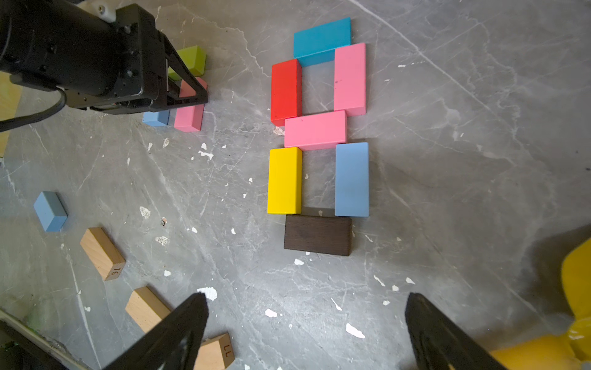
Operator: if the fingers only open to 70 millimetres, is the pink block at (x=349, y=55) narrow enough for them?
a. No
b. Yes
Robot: b
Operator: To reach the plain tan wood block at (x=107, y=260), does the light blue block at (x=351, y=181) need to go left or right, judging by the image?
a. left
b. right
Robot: a
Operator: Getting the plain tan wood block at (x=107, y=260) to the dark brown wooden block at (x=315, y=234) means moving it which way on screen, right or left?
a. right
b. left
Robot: a
